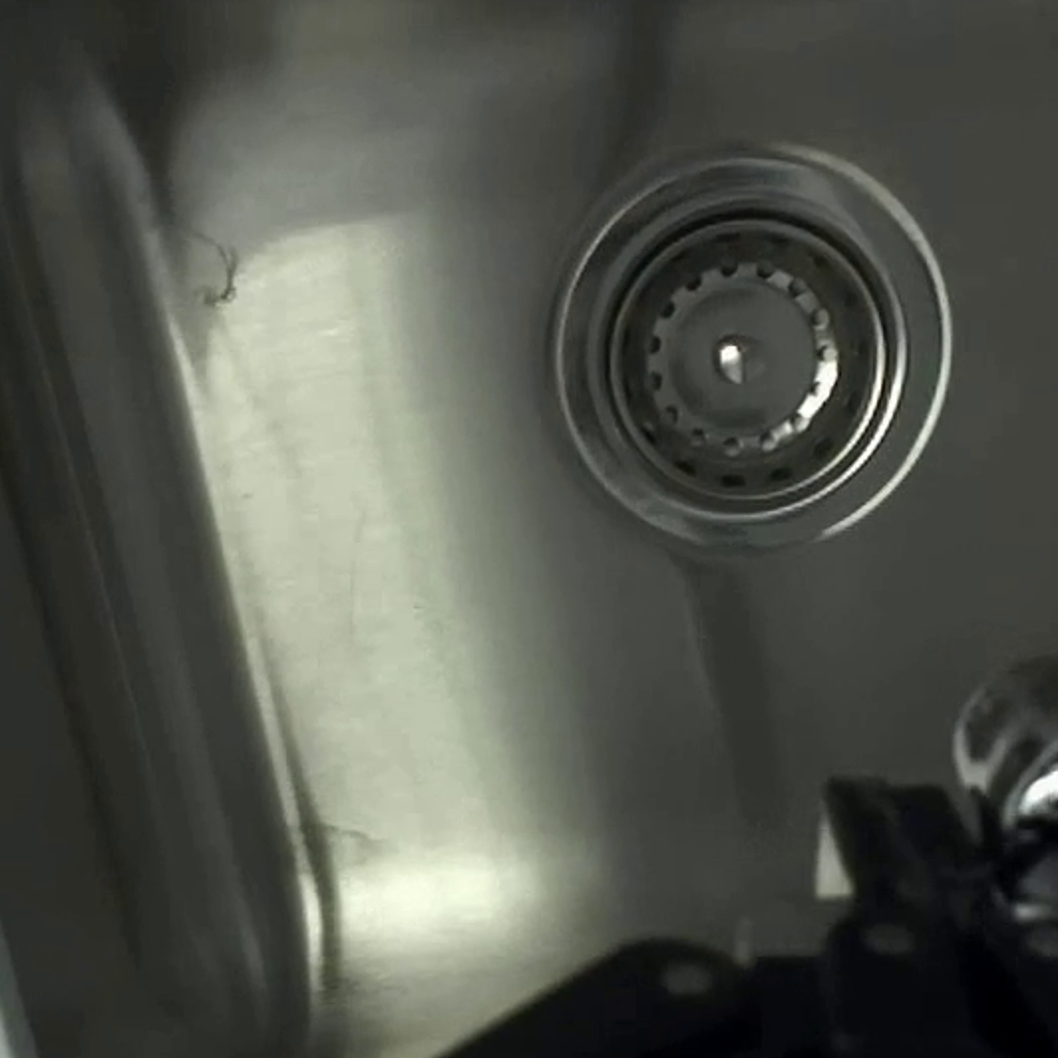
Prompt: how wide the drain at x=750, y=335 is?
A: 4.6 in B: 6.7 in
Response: A

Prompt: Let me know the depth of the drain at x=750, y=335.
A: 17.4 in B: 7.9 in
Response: A

